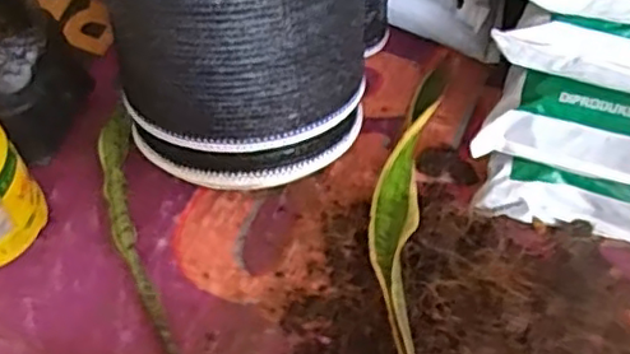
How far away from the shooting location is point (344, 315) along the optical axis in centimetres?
77.8

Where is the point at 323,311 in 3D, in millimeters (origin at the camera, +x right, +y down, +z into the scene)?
(8, 139, 776)

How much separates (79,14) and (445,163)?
0.51m

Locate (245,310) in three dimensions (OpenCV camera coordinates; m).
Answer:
(-0.073, 0.140, 0.787)

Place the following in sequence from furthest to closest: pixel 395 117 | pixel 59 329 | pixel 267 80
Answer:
1. pixel 395 117
2. pixel 59 329
3. pixel 267 80

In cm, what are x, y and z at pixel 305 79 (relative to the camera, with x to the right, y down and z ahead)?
(-0.9, -9.2, 71.2)

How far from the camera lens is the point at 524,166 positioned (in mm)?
809

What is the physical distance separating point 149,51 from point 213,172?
139 millimetres

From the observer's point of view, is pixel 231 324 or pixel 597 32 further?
pixel 231 324

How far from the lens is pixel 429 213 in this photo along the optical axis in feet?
2.67

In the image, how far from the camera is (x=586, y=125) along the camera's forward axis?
75.1cm

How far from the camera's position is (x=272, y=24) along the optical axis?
66.4 centimetres

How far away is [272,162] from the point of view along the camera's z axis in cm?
75.3

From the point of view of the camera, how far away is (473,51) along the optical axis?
3.116 ft

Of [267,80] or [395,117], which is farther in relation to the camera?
[395,117]

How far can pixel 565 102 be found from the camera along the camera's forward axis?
75.1cm

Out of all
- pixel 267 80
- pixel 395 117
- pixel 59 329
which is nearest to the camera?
pixel 267 80

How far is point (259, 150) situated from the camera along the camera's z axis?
2.419ft

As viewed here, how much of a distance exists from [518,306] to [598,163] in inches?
6.45

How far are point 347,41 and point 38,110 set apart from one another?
35.3 centimetres

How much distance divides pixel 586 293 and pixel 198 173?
16.09 inches

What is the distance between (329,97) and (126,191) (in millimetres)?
260
